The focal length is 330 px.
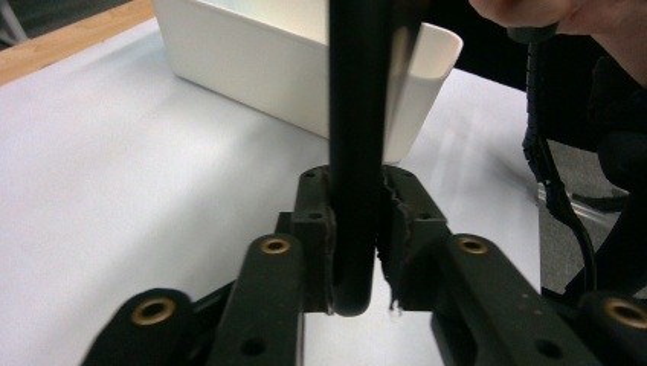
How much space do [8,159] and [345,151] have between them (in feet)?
1.016

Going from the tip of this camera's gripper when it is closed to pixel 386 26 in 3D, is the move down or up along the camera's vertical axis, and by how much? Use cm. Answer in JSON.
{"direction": "up", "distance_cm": 4.0}

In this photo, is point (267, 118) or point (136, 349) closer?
point (136, 349)

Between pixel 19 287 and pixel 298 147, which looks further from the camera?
pixel 298 147

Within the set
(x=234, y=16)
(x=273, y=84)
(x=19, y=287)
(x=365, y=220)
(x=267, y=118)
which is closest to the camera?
(x=365, y=220)

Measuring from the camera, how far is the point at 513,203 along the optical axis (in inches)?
11.58

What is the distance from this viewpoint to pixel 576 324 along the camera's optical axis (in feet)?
0.202

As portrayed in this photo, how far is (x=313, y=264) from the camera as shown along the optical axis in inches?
3.20

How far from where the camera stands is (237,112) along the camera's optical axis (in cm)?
33.0

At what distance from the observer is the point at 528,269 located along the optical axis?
0.818 feet

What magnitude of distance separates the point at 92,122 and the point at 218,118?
0.361ft

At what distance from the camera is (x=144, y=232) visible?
0.231m

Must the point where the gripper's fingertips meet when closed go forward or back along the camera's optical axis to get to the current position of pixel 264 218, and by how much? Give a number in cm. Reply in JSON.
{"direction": "forward", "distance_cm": 13.8}

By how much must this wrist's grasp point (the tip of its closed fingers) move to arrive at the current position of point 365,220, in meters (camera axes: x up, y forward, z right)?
(-0.002, -0.024, 0.002)

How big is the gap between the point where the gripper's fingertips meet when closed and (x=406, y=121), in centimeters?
17.2

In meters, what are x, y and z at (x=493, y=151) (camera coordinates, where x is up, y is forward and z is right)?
(0.033, 0.339, 0.174)

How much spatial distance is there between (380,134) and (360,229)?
0.026m

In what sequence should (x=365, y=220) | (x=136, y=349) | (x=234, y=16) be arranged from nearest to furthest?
(x=136, y=349) → (x=365, y=220) → (x=234, y=16)

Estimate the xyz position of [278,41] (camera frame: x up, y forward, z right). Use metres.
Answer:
(0.113, 0.263, -0.036)

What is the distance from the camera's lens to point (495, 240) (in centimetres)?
26.5

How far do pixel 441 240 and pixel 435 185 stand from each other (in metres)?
0.231

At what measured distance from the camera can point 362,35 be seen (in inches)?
2.71

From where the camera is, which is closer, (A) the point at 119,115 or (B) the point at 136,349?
(B) the point at 136,349

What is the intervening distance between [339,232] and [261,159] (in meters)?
0.211

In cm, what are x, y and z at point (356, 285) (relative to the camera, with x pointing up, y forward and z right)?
(-3.0, 9.8, 1.0)

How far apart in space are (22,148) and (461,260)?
0.341 m

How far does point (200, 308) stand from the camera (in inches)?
2.58
